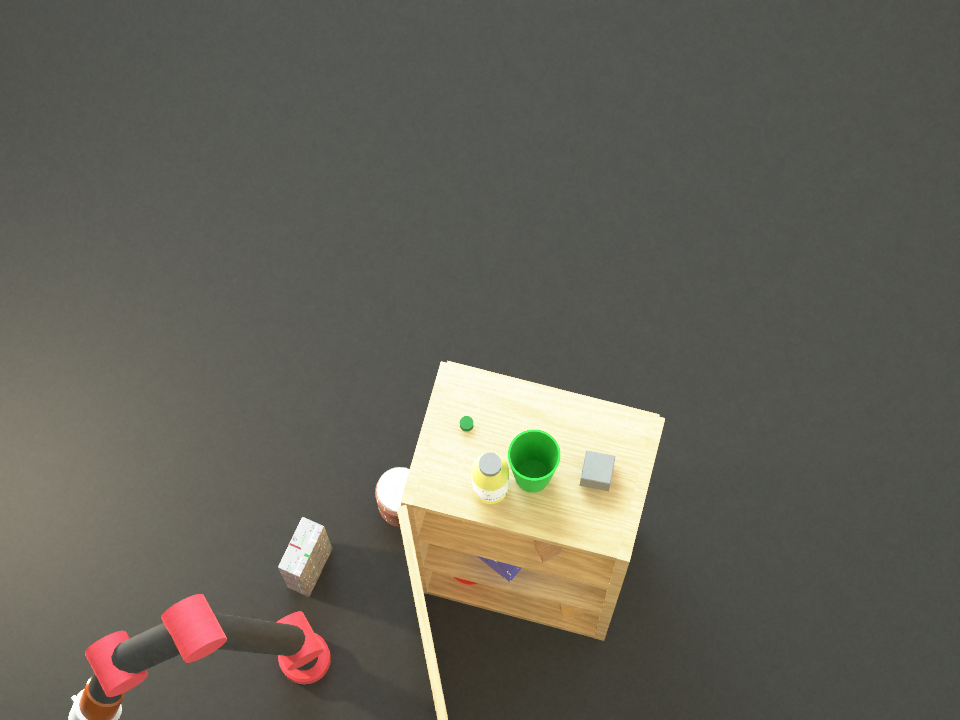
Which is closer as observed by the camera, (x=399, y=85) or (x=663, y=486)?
(x=663, y=486)

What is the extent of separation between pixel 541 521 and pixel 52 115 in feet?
4.620

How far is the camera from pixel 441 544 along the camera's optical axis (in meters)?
2.804

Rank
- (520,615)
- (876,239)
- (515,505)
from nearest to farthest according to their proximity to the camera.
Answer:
(515,505) < (520,615) < (876,239)

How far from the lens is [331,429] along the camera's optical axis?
3296 millimetres

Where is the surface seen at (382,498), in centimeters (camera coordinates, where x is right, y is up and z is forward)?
(-16.1, -22.9, 314.9)

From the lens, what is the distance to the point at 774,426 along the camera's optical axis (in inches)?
129.62

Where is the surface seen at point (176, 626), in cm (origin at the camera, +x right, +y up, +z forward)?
(-40.9, -35.9, 256.3)

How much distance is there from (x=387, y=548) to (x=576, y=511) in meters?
0.695

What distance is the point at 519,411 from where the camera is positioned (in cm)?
265.2

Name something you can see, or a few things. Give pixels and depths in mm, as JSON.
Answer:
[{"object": "bottle", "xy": [490, 478], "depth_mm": 2515}, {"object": "block", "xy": [597, 470], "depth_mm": 2583}]

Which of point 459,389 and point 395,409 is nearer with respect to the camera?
point 459,389

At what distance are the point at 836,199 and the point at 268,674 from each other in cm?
131.0

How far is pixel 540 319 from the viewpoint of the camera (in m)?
3.356

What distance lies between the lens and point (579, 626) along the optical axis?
3.168 m

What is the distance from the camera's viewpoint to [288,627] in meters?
2.919

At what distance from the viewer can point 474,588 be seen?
3.189 metres

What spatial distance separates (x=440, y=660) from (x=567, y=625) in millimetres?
220
